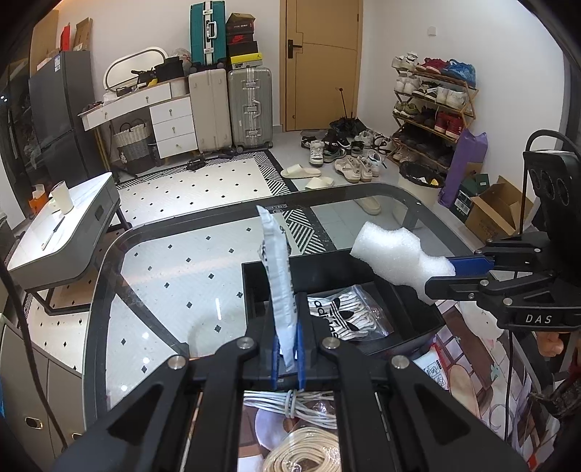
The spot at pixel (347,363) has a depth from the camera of 0.2 ft.
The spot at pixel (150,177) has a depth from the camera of 4.9 ft.
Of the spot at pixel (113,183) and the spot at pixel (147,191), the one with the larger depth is the spot at pixel (147,191).
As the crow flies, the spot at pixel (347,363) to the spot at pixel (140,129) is 6.6 ft.
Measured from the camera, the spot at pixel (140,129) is 4.4 ft away.
